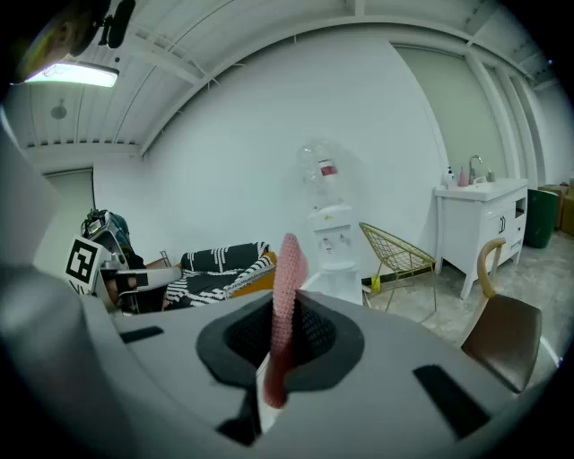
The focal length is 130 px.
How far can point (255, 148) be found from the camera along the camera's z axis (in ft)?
4.015

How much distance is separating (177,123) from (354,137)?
265.3 cm

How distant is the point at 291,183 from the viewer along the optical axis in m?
1.183

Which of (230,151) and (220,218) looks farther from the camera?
(220,218)

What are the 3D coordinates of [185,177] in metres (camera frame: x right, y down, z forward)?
(-1.479, -0.708, 1.630)

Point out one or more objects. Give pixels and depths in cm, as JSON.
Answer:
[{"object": "pink cloth", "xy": [289, 264], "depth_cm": 9.3}]

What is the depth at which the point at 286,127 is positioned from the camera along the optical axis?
108.6 centimetres

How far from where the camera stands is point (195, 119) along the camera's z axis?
4.633ft

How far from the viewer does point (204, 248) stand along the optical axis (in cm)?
176.0

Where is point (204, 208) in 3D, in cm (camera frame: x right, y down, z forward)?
(-109.0, -22.8, 160.6)

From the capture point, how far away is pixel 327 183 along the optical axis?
0.872 m

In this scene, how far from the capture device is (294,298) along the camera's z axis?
8.2cm

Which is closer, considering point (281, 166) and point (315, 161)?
point (315, 161)

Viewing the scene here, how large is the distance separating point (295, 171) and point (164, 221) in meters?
2.583

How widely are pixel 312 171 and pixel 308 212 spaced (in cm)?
38.8

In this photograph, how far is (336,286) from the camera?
101.4 cm

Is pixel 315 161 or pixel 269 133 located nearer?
pixel 315 161

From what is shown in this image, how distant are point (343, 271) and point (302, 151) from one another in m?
0.908
